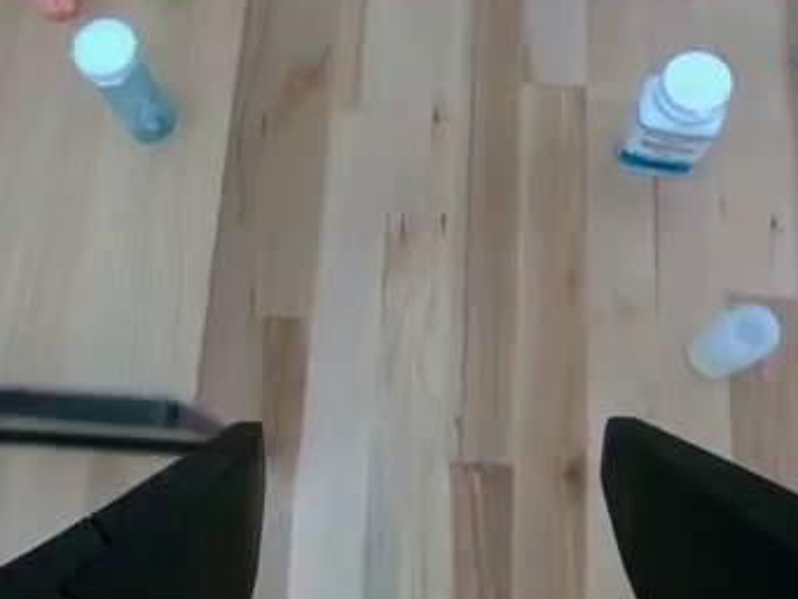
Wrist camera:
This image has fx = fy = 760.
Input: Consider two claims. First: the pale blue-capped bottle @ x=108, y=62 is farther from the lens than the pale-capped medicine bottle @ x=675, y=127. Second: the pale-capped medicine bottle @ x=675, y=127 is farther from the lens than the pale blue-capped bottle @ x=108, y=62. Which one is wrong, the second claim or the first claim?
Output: the first claim
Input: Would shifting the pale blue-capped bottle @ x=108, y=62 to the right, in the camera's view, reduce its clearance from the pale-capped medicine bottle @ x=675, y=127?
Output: yes
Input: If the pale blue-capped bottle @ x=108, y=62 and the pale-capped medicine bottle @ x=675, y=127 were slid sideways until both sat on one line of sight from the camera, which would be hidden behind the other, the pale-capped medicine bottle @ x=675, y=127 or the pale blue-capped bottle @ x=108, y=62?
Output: the pale-capped medicine bottle
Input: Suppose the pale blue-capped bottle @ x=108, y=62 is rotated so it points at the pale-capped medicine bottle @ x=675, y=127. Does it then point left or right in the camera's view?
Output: right
